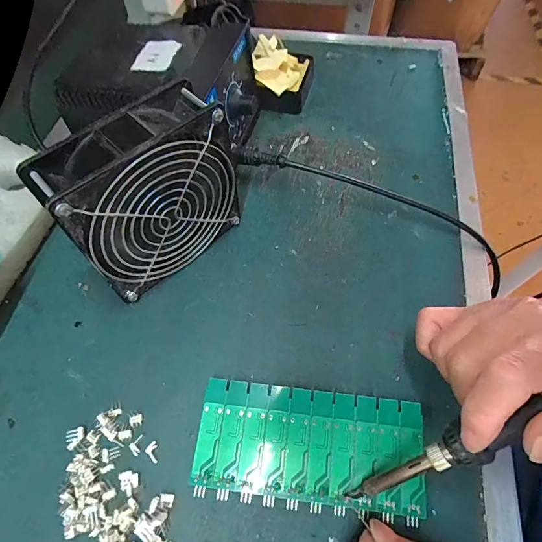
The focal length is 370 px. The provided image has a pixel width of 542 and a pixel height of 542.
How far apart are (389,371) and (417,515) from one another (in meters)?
0.085

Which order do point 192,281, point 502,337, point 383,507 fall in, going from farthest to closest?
point 192,281
point 383,507
point 502,337

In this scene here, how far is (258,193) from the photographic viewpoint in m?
0.344

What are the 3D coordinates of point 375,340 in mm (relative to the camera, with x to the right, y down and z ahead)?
(78, 51, 273)

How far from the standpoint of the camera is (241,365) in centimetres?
26.4

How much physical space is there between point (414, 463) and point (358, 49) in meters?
0.453

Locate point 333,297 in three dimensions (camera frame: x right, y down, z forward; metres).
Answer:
(0.049, 0.021, 0.291)

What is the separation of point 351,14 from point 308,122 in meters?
0.367

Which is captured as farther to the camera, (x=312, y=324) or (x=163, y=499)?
(x=312, y=324)

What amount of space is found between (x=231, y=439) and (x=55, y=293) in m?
0.183

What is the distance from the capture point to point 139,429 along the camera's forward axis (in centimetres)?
24.2

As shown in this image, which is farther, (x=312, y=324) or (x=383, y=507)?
(x=312, y=324)

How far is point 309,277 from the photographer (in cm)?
30.1

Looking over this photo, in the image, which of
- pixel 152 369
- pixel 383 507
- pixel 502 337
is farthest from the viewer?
pixel 152 369

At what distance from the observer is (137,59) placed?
11.91 inches

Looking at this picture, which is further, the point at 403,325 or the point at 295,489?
the point at 403,325

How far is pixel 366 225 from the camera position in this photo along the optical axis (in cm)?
32.5

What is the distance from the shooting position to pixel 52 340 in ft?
0.906

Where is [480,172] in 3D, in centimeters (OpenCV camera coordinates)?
(79.8, -37.4, 140.3)

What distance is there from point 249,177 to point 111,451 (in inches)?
9.77

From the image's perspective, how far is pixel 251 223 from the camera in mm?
327

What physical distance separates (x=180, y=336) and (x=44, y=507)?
12.9cm

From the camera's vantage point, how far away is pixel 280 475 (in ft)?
0.733
